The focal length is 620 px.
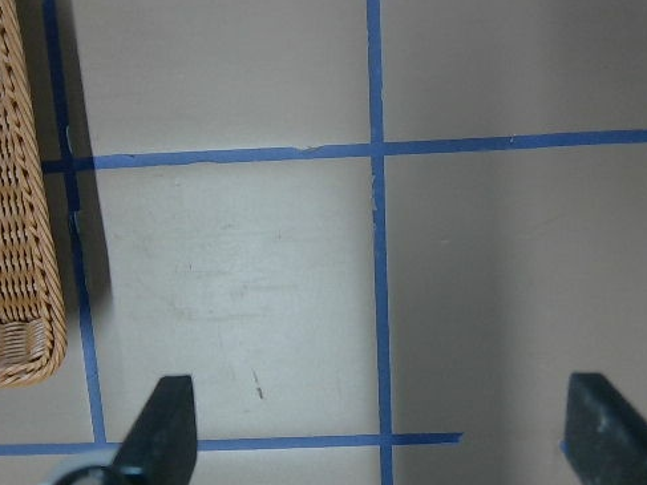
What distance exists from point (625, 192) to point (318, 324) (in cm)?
25.4

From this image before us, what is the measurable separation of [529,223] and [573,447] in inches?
13.76

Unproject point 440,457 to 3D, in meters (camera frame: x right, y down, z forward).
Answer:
(0.096, 0.176, 0.509)

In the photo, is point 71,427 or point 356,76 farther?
point 71,427

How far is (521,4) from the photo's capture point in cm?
44.0

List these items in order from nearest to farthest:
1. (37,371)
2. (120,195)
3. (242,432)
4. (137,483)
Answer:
(137,483)
(37,371)
(120,195)
(242,432)

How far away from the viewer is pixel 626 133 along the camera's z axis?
1.489 ft

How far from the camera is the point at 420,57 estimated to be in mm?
450

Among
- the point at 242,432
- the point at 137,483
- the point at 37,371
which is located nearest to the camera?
the point at 137,483

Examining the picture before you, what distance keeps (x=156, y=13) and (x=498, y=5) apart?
24.8 cm

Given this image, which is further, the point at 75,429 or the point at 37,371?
the point at 75,429

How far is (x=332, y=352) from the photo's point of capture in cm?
49.6

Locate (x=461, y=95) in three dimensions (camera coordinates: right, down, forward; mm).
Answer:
(101, -108, 454)

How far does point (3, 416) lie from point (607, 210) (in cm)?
51.1

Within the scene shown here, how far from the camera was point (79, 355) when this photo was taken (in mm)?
505

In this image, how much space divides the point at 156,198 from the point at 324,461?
25.3 cm

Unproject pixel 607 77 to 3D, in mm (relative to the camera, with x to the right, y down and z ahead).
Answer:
(207, -120, 447)

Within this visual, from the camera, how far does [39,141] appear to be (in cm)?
47.4

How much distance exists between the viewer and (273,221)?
1.568 feet

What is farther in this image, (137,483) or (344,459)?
(344,459)

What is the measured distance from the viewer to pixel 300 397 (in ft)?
1.65

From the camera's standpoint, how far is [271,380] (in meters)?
0.50

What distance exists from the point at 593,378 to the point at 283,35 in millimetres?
374
